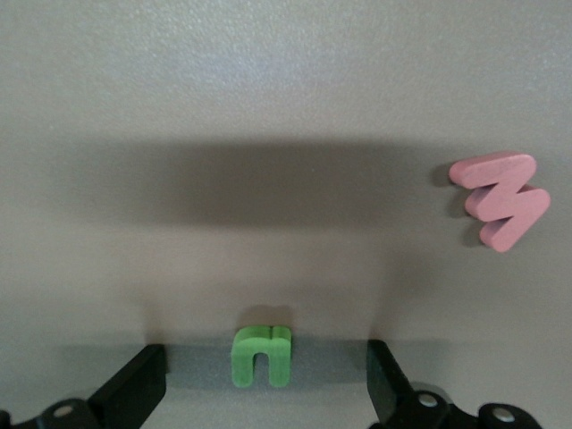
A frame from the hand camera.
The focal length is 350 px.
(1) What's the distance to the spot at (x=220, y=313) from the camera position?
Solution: 135mm
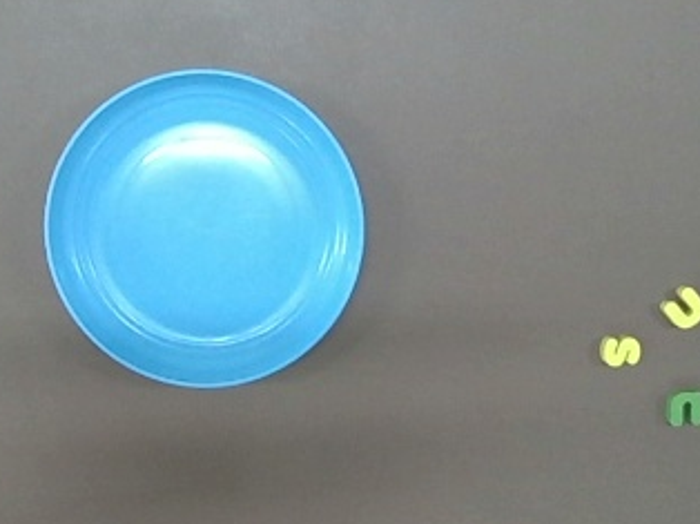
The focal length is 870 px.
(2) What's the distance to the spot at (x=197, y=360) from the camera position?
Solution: 549mm
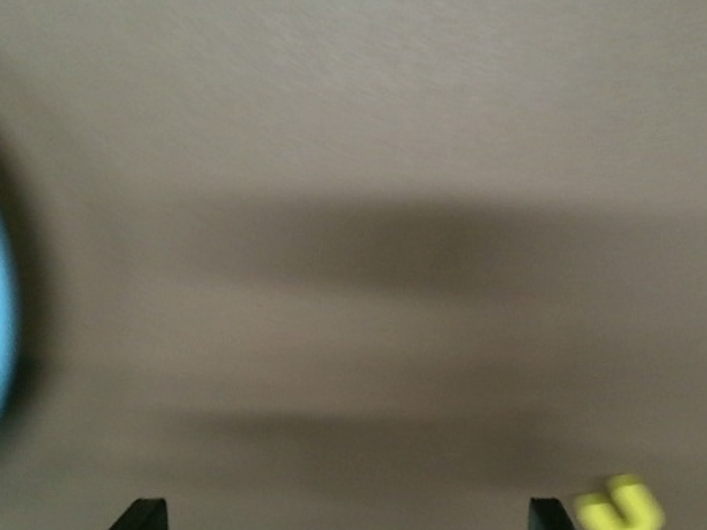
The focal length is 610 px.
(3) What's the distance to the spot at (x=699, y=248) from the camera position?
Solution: 202mm
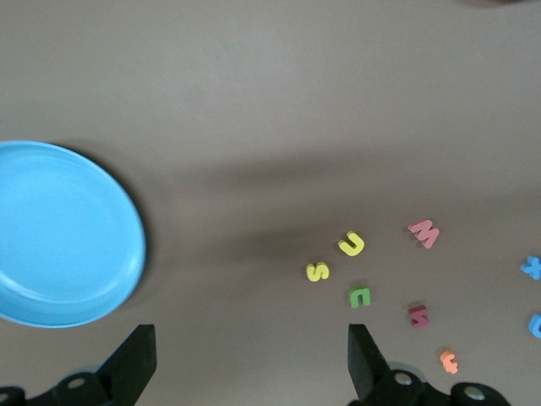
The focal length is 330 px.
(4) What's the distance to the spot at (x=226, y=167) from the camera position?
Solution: 342mm
